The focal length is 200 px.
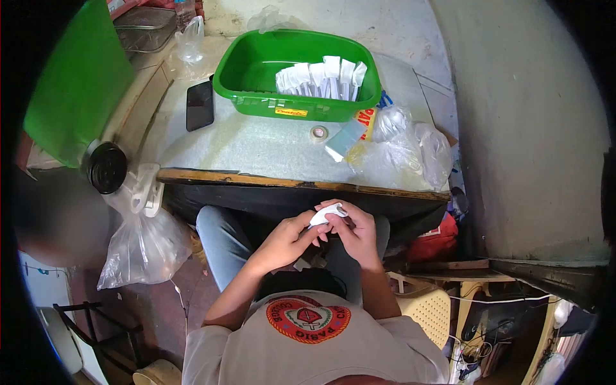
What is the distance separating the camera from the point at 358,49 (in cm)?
43.4

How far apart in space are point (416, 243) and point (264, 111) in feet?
3.709

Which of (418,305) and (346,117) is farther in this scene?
(418,305)

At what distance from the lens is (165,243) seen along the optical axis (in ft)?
1.523

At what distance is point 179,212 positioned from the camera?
64.2 centimetres

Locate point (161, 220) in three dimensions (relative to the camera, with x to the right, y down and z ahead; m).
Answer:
(-0.488, 0.074, 0.473)

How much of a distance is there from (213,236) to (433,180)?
2.070ft

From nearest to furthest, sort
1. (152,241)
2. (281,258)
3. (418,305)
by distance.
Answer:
(281,258) < (152,241) < (418,305)

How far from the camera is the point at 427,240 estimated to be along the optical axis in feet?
3.540

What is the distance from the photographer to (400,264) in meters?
1.194

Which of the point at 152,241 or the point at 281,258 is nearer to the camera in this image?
the point at 281,258

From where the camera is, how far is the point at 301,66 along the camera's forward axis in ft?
1.395

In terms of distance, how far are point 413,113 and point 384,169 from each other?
0.993ft

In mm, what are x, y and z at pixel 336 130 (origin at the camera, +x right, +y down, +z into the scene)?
(52, -171, 485)

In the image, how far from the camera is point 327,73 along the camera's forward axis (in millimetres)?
412

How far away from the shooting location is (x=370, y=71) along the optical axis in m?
0.427

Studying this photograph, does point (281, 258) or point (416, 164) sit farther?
point (416, 164)

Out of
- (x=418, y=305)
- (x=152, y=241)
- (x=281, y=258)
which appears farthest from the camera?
(x=418, y=305)

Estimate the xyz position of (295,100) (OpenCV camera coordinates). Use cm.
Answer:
(-4.0, -18.8, 34.8)

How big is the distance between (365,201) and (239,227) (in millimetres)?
406

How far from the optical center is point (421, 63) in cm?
63.0

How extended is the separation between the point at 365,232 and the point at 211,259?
0.449 m

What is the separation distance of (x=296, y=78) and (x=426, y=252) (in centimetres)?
122.8
